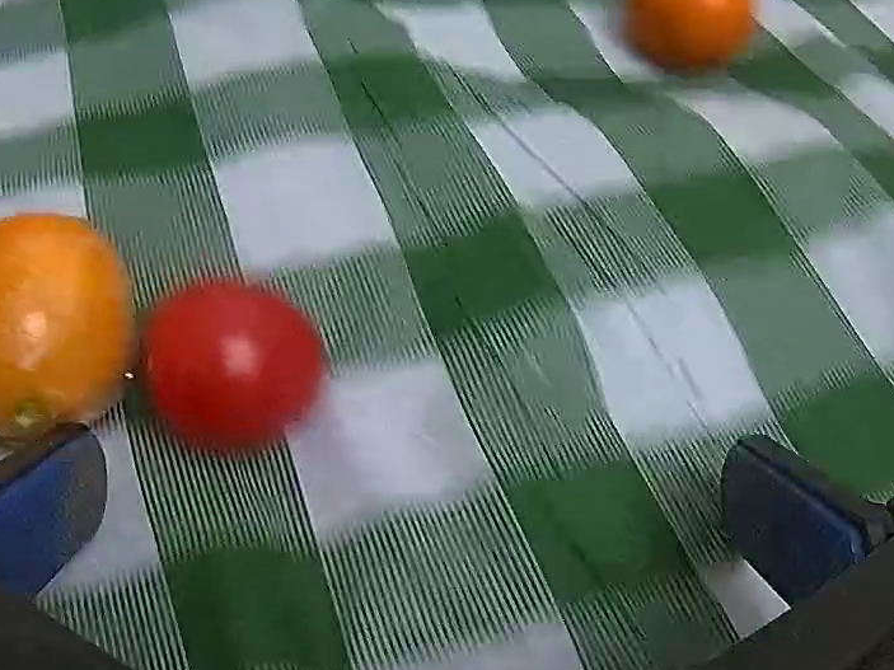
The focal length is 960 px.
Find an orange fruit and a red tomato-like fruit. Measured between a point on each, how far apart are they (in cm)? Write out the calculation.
Orange fruit: pixel (37, 300), depth ≈ 14.1 cm
Red tomato-like fruit: pixel (228, 357), depth ≈ 14.7 cm
Difference across the image ≈ 3.1 cm
Depth difference = 14.7 - 14.1 = 0.6 cm
Distance = sqrt(difference across the image^2 + depth difference^2) = sqrt(3.1^2 + 0.6^2) = 3.2 cm
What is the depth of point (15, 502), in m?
0.100
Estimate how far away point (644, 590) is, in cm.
13.5
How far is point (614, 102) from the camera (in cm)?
23.0
